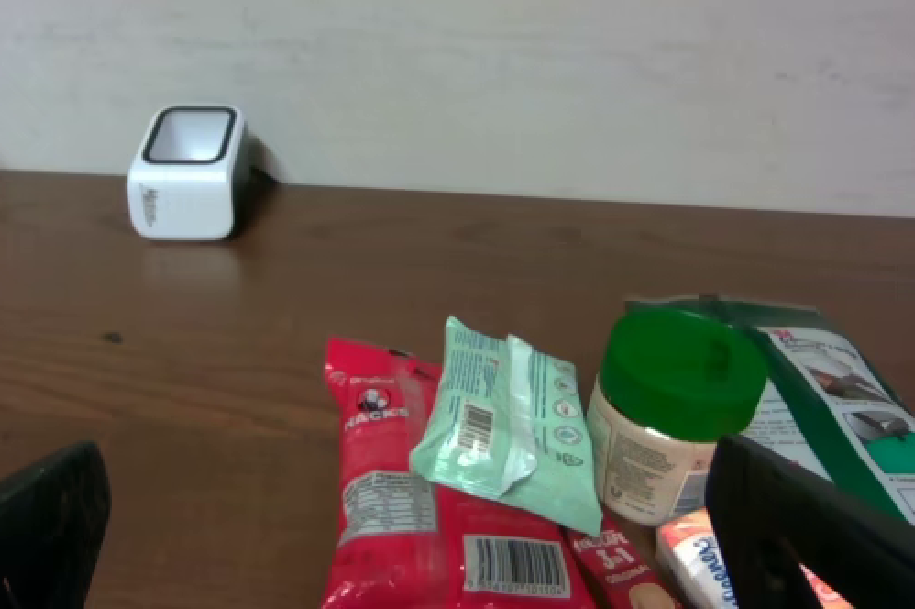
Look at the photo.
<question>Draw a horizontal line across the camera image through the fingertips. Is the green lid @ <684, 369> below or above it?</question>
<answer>In the camera image, the green lid @ <684, 369> is above the fingertips.</answer>
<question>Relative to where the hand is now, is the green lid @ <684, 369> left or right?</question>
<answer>Right, I think.</answer>
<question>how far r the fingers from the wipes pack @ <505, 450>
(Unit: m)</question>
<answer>roughly 0.167 m</answer>
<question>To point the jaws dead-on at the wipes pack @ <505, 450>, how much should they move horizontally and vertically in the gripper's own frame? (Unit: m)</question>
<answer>Go 0.044 m right and 0.100 m down.</answer>
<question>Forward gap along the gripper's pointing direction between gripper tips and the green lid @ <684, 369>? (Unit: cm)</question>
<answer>13.8 cm along the approach axis.</answer>
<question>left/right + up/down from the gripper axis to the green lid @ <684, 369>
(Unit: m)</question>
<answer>It's 0.118 m right and 0.067 m down.</answer>
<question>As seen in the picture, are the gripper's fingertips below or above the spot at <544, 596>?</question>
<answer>In the picture, the gripper's fingertips are above the spot at <544, 596>.</answer>
